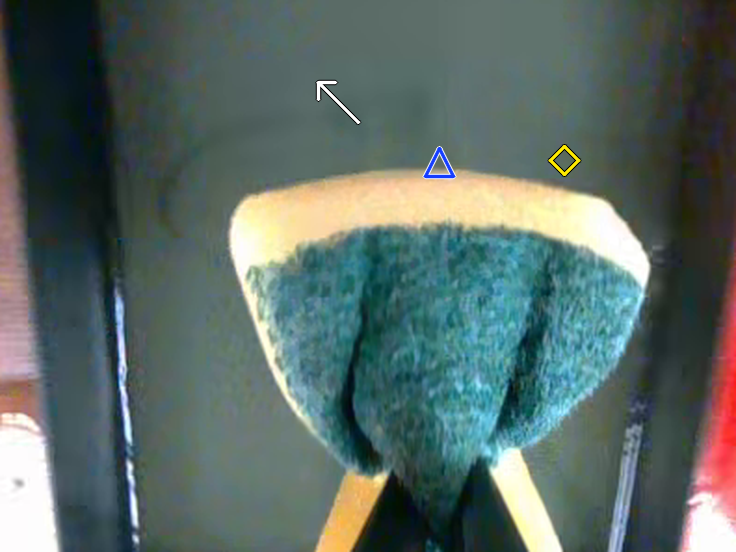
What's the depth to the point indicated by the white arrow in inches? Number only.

7.2

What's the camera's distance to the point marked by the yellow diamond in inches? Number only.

7.3

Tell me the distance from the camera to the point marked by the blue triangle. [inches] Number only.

7.3

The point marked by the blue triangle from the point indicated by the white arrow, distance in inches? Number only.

1.7

